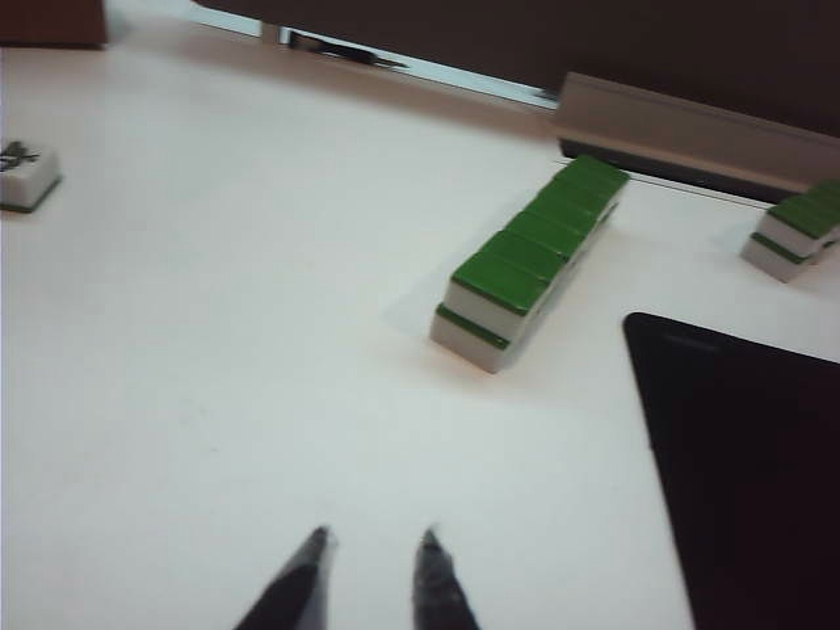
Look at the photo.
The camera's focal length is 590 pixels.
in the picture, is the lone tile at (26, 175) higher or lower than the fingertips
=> Higher
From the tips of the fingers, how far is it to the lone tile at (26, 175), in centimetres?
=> About 32.9 cm
